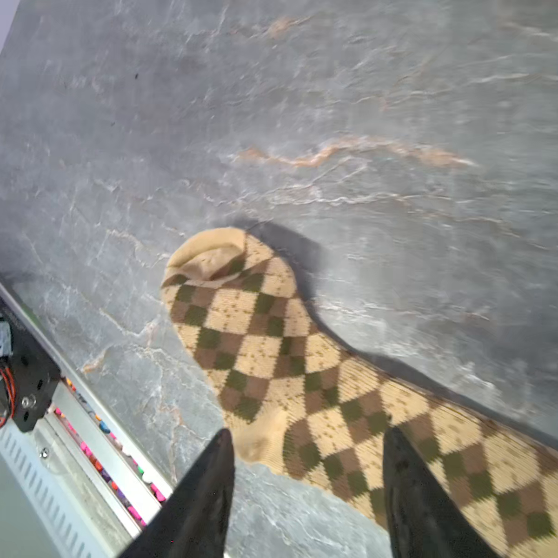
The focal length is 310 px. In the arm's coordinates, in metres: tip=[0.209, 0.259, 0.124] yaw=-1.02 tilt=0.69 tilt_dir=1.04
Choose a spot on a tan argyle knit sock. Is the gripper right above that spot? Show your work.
Tan argyle knit sock: at (311, 405)
Spot straight below the gripper: (368, 384)
Error right in the image ≈ -0.035 m
Error up in the image ≈ -0.015 m
Image right, in the arm's axes = (cos(yaw), sin(yaw)) = (cos(-1.02), sin(-1.02)) = (0.523, -0.852)
Image up, in the arm's axes = (-sin(yaw), cos(yaw)) = (0.852, 0.523)
Move = error right * image right + error up * image up = -0.035 * (0.523, -0.852) + (-0.015) * (0.852, 0.523) = (-0.031, 0.022) m
New position = tip + move = (0.209, 0.259) + (-0.031, 0.022) = (0.178, 0.281) m
Length of the move = sqrt((-0.031)^2 + 0.022^2) = 0.038 m
Lined up (within 0.02 m)? 0.038 >= 0.02, so no
